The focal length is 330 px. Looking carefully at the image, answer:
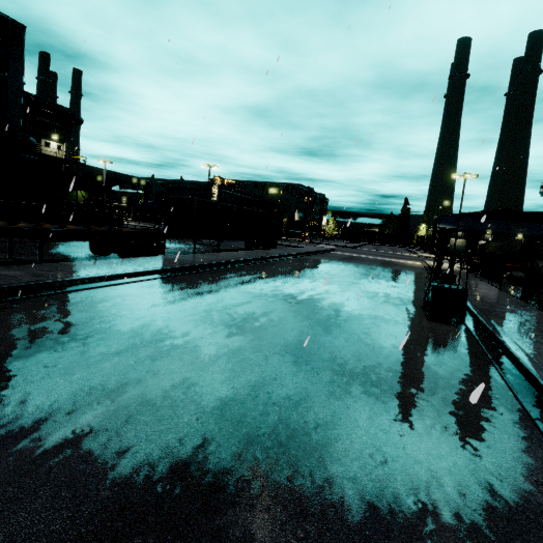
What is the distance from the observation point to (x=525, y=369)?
6.55m

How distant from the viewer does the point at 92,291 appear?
9.73 metres

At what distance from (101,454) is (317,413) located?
2617mm

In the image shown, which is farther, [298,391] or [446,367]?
[446,367]

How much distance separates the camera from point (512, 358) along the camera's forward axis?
7.33 m

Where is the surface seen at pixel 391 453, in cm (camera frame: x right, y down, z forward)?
(139, 210, 397)

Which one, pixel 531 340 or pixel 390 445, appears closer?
pixel 390 445

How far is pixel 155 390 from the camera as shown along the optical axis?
4774mm

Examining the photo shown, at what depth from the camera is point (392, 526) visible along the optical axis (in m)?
2.99

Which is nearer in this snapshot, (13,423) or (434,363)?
(13,423)

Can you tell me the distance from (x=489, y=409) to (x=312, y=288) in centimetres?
921

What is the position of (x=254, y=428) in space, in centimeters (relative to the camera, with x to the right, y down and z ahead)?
(-21, 190, 415)

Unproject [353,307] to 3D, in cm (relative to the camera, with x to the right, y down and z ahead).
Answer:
(283, 121, 1148)

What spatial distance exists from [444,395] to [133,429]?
4746 mm

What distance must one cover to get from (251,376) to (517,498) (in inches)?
139

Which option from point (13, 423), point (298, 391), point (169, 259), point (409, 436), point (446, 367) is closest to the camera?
point (13, 423)

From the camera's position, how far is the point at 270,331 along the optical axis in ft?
26.0

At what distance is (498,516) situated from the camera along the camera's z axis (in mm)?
3230

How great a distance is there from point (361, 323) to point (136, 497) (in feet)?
24.4

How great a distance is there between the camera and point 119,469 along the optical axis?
3287 millimetres

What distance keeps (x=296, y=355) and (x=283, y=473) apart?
3.15 meters

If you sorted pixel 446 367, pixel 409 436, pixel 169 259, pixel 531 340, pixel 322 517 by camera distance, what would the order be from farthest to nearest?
pixel 169 259
pixel 531 340
pixel 446 367
pixel 409 436
pixel 322 517

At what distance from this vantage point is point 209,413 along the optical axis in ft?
14.3
